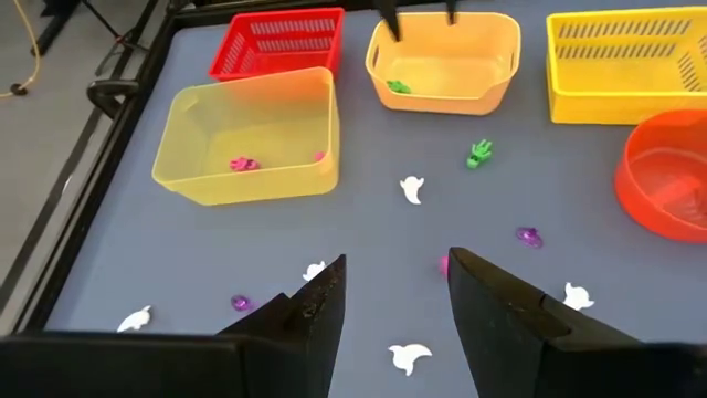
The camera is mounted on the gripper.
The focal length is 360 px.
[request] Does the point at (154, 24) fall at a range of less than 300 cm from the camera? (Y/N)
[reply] Y
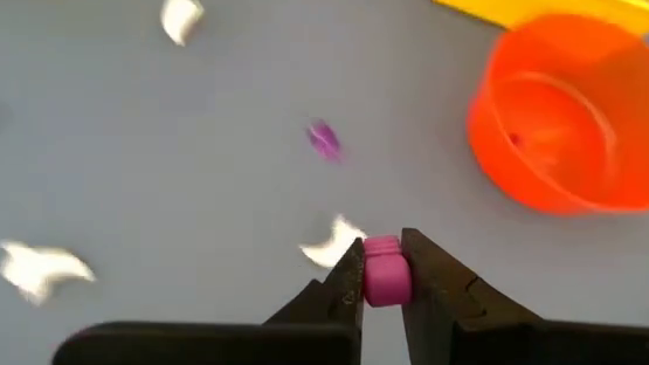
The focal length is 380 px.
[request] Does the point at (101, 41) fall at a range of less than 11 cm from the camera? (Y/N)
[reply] N
